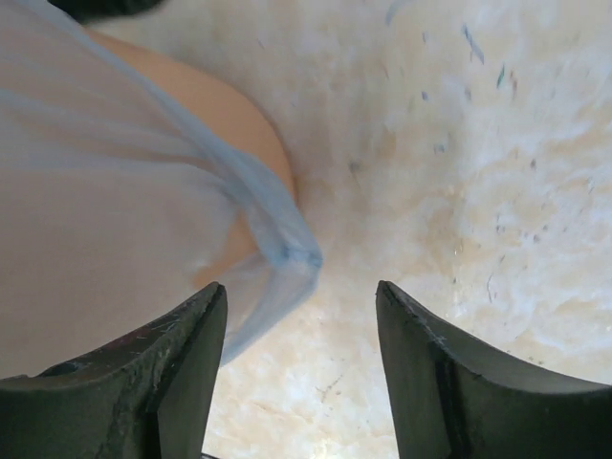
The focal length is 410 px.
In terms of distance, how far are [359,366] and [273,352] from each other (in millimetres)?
76

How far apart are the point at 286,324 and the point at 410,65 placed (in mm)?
210

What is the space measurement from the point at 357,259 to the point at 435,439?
0.216 metres

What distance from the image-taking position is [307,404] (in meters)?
0.332

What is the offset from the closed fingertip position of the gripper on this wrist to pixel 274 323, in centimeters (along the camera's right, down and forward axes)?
(-2.2, 5.1, 17.1)

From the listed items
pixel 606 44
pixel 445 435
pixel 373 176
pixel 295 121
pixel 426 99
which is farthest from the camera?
pixel 295 121

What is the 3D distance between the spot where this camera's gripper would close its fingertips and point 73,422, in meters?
0.101

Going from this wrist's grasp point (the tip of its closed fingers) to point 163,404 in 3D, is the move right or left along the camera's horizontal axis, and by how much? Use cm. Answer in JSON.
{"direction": "left", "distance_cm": 2.7}

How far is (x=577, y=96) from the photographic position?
0.722 ft

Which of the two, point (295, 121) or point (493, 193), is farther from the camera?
point (295, 121)

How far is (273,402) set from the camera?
0.349 m

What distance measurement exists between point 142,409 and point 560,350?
247mm

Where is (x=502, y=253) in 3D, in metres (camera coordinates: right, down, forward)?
(0.119, 0.015, 0.248)

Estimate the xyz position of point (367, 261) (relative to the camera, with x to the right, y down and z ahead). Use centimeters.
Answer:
(4.4, 2.3, 29.1)

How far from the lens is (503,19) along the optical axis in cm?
23.2

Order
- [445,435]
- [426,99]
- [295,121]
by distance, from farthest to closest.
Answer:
[295,121] → [426,99] → [445,435]

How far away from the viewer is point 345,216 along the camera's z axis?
295mm

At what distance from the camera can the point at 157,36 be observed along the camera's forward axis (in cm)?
35.9

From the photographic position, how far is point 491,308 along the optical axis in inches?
10.02

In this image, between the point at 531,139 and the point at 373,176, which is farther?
the point at 373,176

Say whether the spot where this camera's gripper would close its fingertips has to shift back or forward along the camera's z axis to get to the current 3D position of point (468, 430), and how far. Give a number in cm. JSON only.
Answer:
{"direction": "back", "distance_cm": 8.4}

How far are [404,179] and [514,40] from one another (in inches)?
3.92

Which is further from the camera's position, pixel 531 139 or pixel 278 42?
pixel 278 42

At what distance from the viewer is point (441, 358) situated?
81 mm

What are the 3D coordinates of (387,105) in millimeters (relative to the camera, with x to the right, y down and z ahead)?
(54, -81, 271)

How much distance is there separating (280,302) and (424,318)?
0.202m

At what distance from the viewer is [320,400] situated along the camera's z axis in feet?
1.067
